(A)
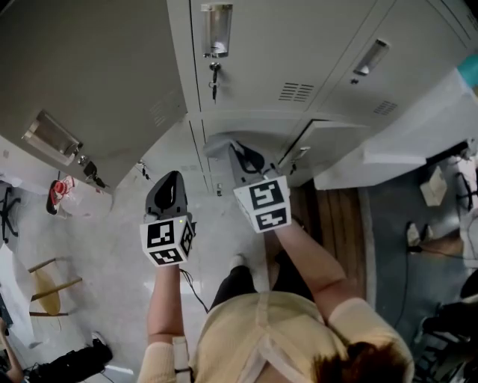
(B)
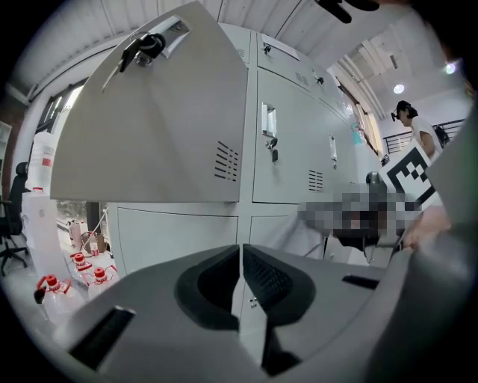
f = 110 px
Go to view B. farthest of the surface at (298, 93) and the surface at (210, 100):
The surface at (298, 93).
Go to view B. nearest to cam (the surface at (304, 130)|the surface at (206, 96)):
The surface at (206, 96).
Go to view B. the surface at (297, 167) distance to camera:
284 mm.
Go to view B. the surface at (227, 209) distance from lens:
227 mm.
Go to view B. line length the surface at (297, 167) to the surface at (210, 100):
257 mm.
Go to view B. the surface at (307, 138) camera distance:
302 mm.
